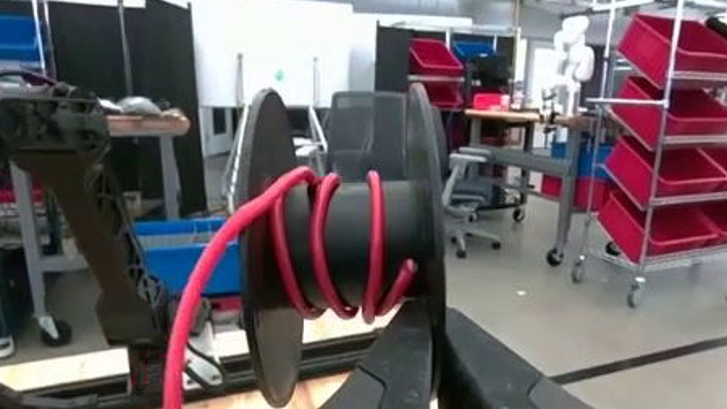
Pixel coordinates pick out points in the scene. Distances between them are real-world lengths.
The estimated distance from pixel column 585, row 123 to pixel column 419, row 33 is 2.28 metres.
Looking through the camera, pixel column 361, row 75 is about 4.69 metres away.
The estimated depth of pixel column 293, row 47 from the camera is 4.60 metres.
